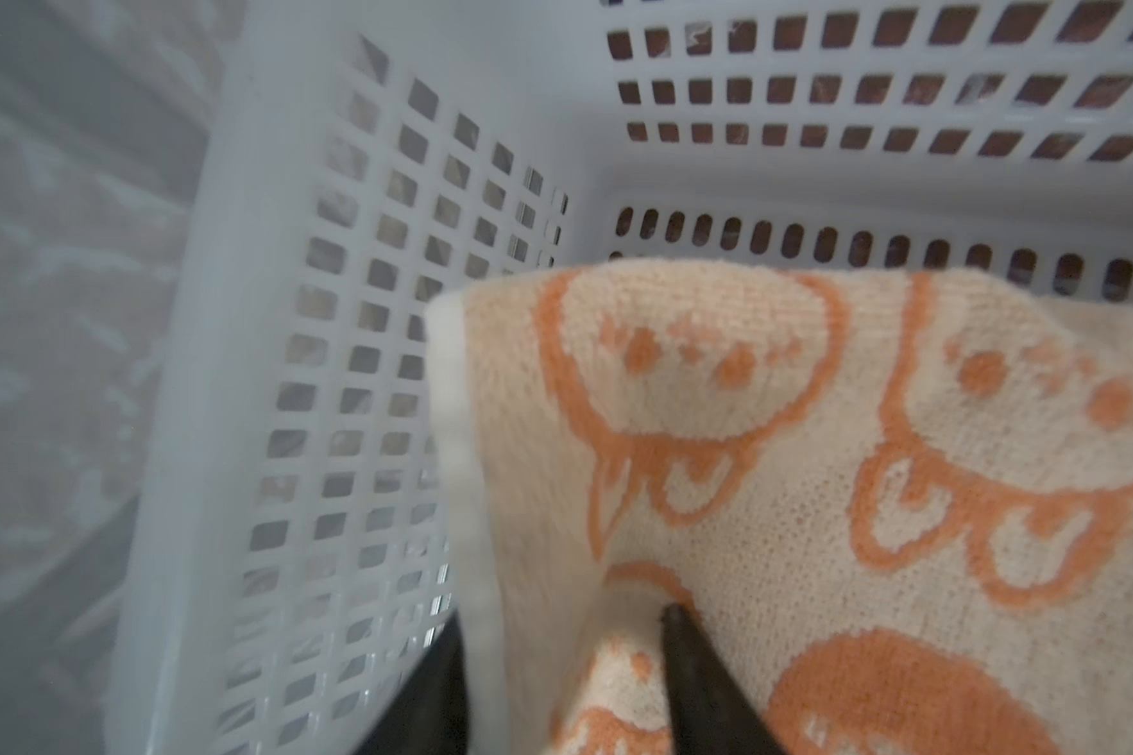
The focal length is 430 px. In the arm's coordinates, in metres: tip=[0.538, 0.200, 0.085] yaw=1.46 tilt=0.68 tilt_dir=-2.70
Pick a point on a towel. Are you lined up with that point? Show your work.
Towel: pixel (877, 463)
Where the gripper would land if it went straight down: (566, 633)
Offset right in the image ≈ 0.059 m
Offset up in the image ≈ 0.036 m
Image right, in the arm's axes = (cos(yaw), sin(yaw)) = (cos(1.46), sin(1.46)) = (0.111, 0.994)
Image up, in the arm's axes = (-sin(yaw), cos(yaw)) = (-0.994, 0.111)
Move = offset right × image right + offset up × image up = 0.059 × (0.111, 0.994) + 0.036 × (-0.994, 0.111) = (-0.029, 0.063) m
New position = tip + move = (0.538, 0.200) + (-0.029, 0.063) = (0.509, 0.263) m
Distance to move = √((-0.029)² + 0.063²) = 0.069 m
Lined up (within 0.02 m)? 0.069 ≥ 0.02, so no
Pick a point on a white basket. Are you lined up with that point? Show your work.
White basket: pixel (441, 142)
Where the gripper would land if it went straight down: (566, 633)
Offset right in the image ≈ -0.034 m
Offset up in the image ≈ 0.112 m
Image right, in the arm's axes = (cos(yaw), sin(yaw)) = (cos(1.46), sin(1.46)) = (0.111, 0.994)
Image up, in the arm's axes = (-sin(yaw), cos(yaw)) = (-0.994, 0.111)
Move = offset right × image right + offset up × image up = -0.034 × (0.111, 0.994) + 0.112 × (-0.994, 0.111) = (-0.115, -0.021) m
New position = tip + move = (0.538, 0.200) + (-0.115, -0.021) = (0.423, 0.179) m
Distance to move = √((-0.115)² + (-0.021)²) = 0.117 m
Lined up (within 0.02 m)? 0.117 ≥ 0.02, so no
